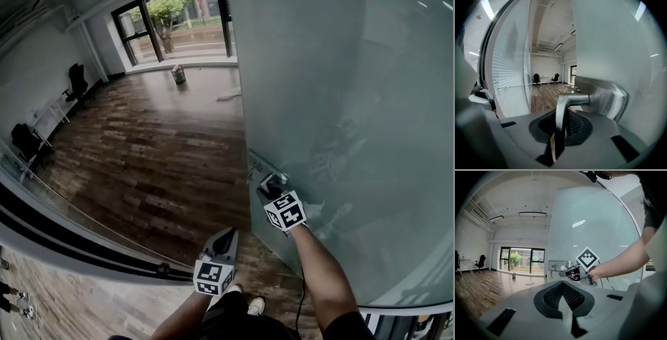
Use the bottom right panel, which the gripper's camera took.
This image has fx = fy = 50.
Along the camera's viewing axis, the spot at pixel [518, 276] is 224.6 centimetres out.
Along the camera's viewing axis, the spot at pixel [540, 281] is 224.8 centimetres out.
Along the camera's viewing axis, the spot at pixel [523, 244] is 285.2 centimetres out.
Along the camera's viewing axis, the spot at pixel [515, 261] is 278.6 centimetres out.
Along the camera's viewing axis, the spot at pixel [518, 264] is 283.3 centimetres out.
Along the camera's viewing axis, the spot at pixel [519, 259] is 288.2 centimetres out.
